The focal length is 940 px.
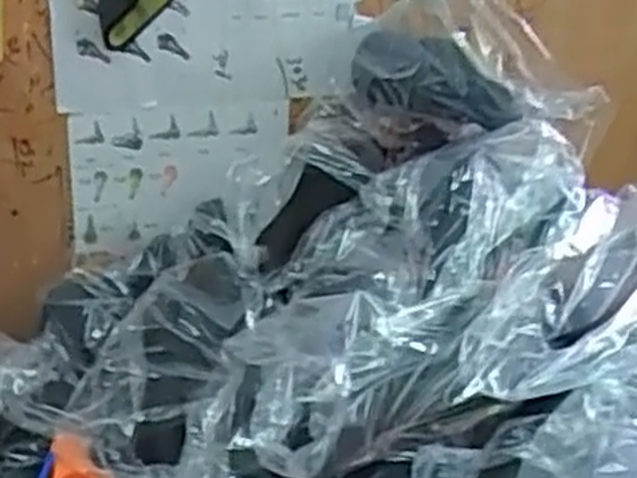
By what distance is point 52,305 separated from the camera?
3.674 ft

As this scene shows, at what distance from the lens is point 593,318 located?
73.8 centimetres

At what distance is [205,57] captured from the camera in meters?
1.16

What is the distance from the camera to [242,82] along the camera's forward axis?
119.4 cm

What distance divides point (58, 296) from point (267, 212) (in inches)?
11.20

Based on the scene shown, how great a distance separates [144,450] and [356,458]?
0.27 m

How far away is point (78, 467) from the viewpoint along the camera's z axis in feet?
3.30

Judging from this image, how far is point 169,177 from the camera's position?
1.21 metres

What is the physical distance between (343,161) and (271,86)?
182 millimetres

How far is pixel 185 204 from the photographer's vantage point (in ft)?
4.01

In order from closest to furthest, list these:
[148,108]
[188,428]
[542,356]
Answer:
[542,356]
[188,428]
[148,108]

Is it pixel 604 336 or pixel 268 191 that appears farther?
pixel 268 191

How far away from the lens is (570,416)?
29.61 inches

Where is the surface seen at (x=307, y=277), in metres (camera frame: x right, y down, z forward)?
(-0.012, 0.042, 1.048)

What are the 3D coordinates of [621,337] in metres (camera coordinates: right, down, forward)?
(0.239, 0.078, 0.775)

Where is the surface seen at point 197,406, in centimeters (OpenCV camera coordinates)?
(-12.0, 16.6, 93.0)

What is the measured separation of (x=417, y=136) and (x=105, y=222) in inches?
16.42

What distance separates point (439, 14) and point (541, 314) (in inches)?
18.91

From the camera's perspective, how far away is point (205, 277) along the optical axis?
1.06 metres

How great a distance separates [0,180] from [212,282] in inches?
12.41

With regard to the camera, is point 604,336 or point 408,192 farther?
point 408,192

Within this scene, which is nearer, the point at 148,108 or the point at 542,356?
the point at 542,356

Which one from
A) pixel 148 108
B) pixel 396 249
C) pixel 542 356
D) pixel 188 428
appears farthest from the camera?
pixel 148 108
